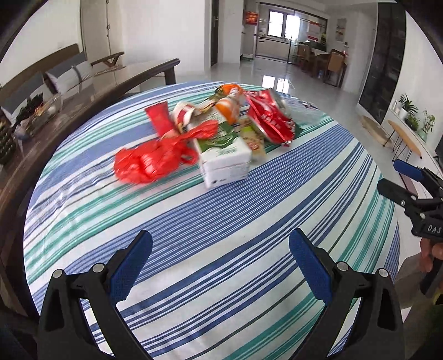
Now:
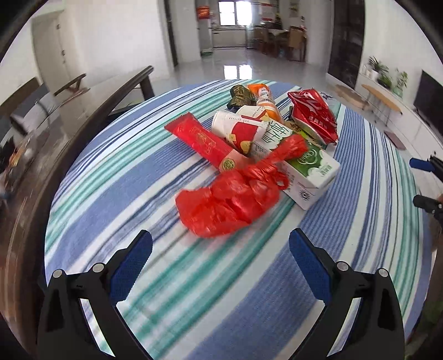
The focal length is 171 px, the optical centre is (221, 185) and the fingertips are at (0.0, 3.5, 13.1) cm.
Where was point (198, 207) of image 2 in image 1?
[124, 159]
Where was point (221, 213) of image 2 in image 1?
[134, 166]
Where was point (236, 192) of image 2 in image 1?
[145, 154]
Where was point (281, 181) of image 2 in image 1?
[187, 155]
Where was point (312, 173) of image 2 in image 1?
[209, 151]
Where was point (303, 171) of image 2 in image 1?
[203, 149]
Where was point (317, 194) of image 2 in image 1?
[213, 171]
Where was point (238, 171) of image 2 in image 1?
[160, 142]
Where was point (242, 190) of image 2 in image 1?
[151, 153]
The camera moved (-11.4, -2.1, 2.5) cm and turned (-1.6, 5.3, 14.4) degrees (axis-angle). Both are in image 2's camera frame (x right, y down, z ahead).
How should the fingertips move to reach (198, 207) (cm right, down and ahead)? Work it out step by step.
In image 1: (124, 159)
Lens distortion: too large to triangulate
Depth ≈ 14.0 cm
Right of the camera = (x - centre x) × depth / focal length = (198 - 221) × 14.0 / 171 = -1.9 cm
Down from the camera = (y - centre y) × depth / focal length = (207 - 185) × 14.0 / 171 = 1.8 cm
Offset = (right, down, depth) - fingertips = (-1.9, 1.8, 14.0) - (0.0, 3.5, 13.1) = (-1.9, -1.7, 0.9) cm
Between the fingers? maybe
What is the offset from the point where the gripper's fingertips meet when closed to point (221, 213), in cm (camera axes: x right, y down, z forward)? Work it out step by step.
In image 1: (134, 166)
Lens distortion: too large to triangulate
Depth ≈ 13.6 cm
Right of the camera = (x - centre x) × depth / focal length = (221 - 221) × 13.6 / 171 = 0.0 cm
Down from the camera = (y - centre y) × depth / focal length = (213 - 185) × 13.6 / 171 = 2.2 cm
Offset = (right, down, depth) - fingertips = (0.0, 2.2, 13.6) - (0.0, 3.5, 13.1) = (0.0, -1.3, 0.5) cm
Between the fingers? maybe
